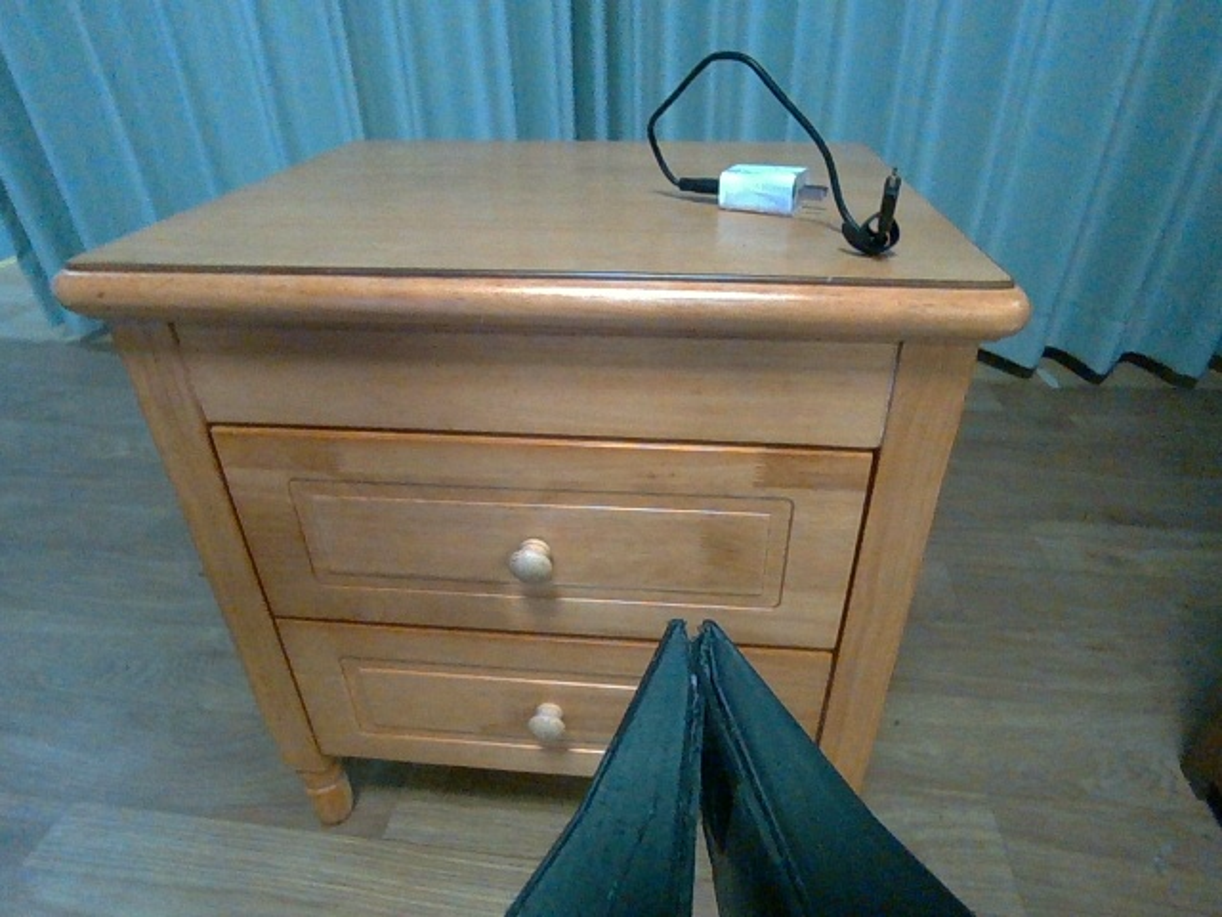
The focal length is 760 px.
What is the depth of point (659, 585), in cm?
46.2
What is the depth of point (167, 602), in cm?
91.0
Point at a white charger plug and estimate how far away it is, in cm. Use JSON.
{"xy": [764, 188], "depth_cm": 45.5}
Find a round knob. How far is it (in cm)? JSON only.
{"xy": [531, 558], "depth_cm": 43.7}
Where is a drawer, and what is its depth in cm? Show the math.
Pixel: (384, 537)
Opposite edges: (241, 522), (855, 550)
Apparent span = sqrt((855 - 241)^2 + (550 - 522)^2) = 615 px
Real span ≈ 36.9 cm
Distance = focal length * real span / apparent span = 760 * 36.9 / 615 = 45.6 cm
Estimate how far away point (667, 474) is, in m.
0.418
